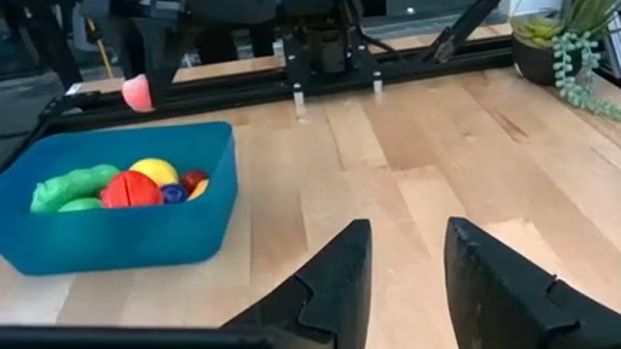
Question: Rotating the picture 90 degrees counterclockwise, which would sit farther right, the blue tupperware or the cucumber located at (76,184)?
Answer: the blue tupperware

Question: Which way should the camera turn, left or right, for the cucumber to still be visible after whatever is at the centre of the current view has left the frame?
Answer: left

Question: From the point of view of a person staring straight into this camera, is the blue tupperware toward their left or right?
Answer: right

